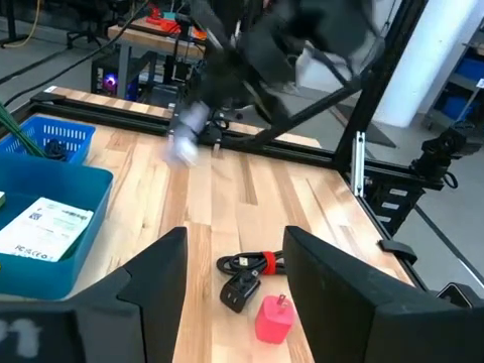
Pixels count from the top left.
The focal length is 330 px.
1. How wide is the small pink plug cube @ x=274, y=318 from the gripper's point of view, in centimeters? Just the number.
3.7
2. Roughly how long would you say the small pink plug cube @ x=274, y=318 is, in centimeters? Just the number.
5.8
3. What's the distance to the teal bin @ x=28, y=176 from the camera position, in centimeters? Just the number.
46.9
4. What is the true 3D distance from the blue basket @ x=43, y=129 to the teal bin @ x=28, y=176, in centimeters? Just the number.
16.8
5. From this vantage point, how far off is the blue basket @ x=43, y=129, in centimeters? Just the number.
60.2
